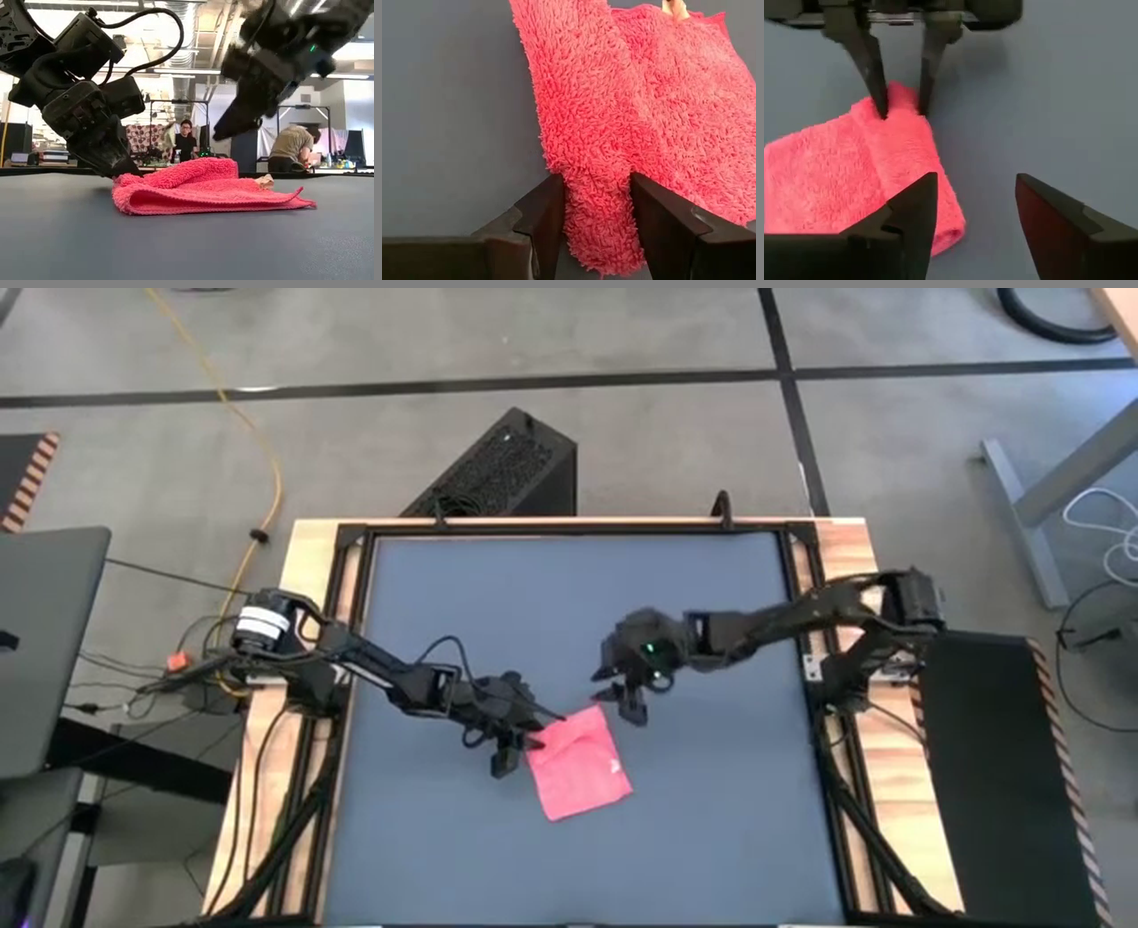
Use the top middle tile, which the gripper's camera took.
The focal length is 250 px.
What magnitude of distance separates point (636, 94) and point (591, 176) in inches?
1.78

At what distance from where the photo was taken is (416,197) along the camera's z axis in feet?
0.319

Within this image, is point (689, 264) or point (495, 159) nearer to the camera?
point (689, 264)

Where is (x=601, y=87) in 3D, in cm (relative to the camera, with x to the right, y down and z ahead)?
(1.4, -2.3, 11.0)

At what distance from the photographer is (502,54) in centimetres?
12.7

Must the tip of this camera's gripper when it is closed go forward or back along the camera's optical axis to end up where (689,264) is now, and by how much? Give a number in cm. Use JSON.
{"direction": "back", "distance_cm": 4.9}

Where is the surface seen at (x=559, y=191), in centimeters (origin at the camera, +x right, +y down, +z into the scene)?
(-0.4, 1.8, 9.1)

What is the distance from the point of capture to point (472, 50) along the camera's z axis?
0.124 meters

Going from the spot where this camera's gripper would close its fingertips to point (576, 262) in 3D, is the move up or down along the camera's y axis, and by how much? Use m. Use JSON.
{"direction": "down", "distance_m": 0.030}

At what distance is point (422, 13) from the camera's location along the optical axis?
0.124 metres

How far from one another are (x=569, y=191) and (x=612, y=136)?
0.095 feet

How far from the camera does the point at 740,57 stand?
6.51 inches

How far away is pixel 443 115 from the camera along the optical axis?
11.0cm

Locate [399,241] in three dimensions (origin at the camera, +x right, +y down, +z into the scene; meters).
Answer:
(-0.024, 0.014, 0.035)

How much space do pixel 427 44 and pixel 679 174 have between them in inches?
5.22

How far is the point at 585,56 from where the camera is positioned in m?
0.112

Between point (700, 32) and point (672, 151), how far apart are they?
0.284 ft

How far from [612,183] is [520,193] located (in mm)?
39

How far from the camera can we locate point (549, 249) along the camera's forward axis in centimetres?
7.7

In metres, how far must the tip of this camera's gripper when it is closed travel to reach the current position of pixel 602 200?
0.012

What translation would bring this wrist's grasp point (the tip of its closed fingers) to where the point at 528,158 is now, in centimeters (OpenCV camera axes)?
(-3.0, -1.2, 0.4)

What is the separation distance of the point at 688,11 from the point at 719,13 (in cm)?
3.3

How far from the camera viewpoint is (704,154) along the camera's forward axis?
4.86 inches

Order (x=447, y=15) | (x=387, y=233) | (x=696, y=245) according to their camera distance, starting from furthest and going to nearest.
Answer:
(x=447, y=15) → (x=387, y=233) → (x=696, y=245)

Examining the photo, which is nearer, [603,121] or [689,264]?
[689,264]

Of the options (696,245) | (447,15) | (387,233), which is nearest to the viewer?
(696,245)
